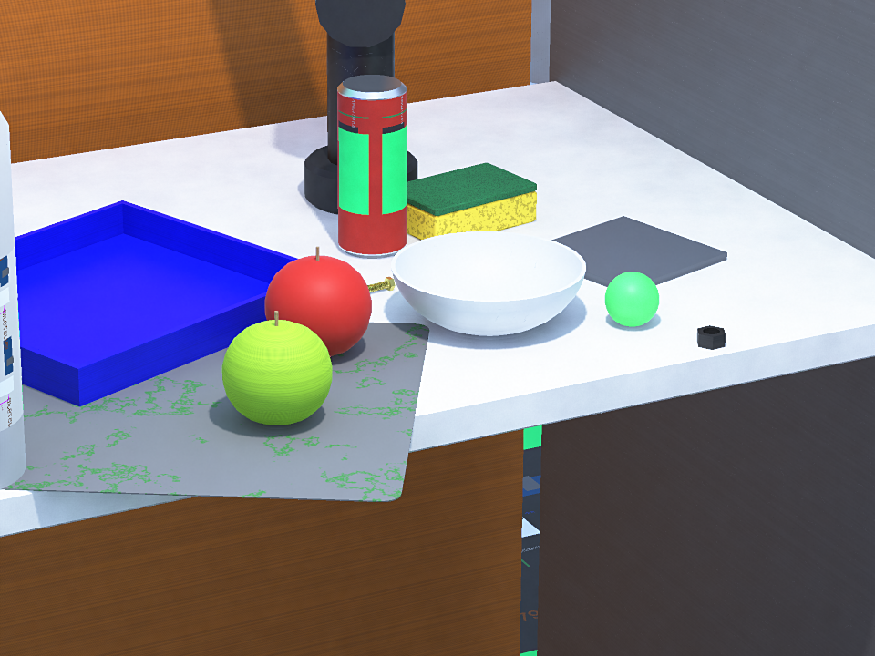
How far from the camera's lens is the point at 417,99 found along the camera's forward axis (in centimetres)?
279.2

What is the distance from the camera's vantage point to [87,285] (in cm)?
226.6

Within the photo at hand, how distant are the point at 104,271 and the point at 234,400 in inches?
12.31

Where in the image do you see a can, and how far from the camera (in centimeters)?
(372, 166), 230.0 centimeters

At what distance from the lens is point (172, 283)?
2.271 m

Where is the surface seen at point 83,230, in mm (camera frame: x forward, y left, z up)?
(2335, 273, 75)

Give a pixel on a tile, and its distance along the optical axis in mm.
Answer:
(638, 251), 2332 mm

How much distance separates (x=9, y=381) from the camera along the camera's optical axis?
75.84 inches

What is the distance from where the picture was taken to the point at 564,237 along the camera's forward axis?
2361 mm

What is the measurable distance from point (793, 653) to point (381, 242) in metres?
0.531

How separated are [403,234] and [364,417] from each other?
316 mm

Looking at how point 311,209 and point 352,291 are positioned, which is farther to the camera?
point 311,209

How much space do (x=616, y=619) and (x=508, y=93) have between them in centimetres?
50.4

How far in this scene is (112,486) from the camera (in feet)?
6.393

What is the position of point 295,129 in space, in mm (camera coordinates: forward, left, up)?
(2621, 123, 171)

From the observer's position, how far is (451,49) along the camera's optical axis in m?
2.790

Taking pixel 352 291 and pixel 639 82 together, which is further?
pixel 639 82

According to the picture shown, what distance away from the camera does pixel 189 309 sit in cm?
222.3
